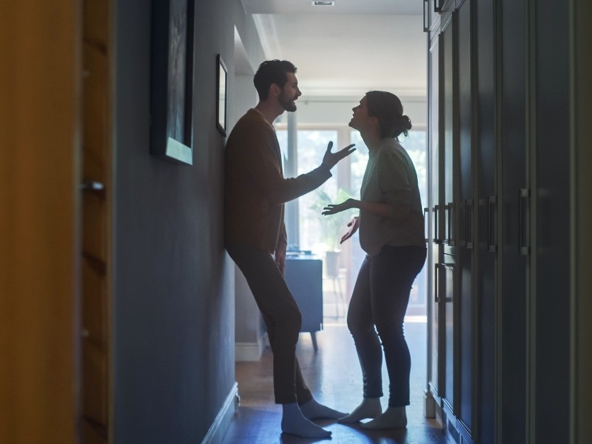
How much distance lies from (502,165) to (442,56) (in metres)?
1.15

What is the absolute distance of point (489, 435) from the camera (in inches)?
93.6

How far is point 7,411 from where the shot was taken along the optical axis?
43.2 inches

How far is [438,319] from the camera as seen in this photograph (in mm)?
3296

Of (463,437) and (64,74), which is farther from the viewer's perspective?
(463,437)

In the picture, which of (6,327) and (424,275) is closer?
(6,327)

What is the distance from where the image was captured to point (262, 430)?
333 centimetres

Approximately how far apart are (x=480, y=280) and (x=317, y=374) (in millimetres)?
2421

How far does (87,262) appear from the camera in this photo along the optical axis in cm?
137

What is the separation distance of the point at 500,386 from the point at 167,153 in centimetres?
125

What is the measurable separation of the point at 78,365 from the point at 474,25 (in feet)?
6.39

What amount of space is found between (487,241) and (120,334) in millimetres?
1292

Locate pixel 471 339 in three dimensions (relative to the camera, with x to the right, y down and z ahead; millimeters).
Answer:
(656, 440, 2610)

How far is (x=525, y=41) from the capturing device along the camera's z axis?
1.88 m

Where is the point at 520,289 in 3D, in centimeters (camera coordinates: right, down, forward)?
(63, 19, 195)

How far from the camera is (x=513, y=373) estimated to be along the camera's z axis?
2067 millimetres

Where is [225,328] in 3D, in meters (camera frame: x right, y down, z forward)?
(-0.35, 0.53, 3.53)

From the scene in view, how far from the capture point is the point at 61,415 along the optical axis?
1.11 meters

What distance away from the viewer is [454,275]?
114 inches

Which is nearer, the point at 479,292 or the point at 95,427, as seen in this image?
the point at 95,427

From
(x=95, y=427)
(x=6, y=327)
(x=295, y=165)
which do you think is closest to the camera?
(x=6, y=327)

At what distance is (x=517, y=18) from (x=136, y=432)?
1.52 meters

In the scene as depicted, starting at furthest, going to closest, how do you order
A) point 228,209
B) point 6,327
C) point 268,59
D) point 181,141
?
point 268,59 → point 228,209 → point 181,141 → point 6,327
